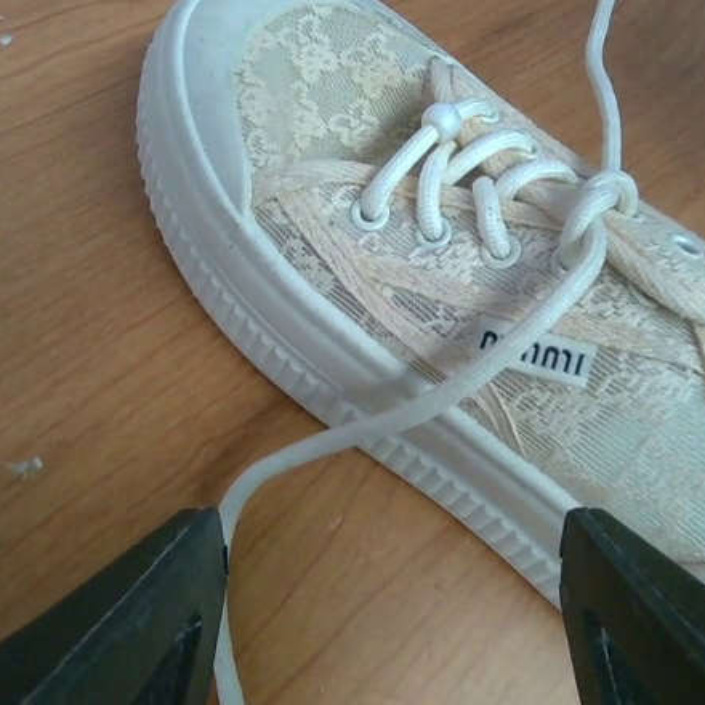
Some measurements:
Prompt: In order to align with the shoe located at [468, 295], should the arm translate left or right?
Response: Right, judging by the image.

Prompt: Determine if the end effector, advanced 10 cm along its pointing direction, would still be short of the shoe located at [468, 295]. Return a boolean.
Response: False

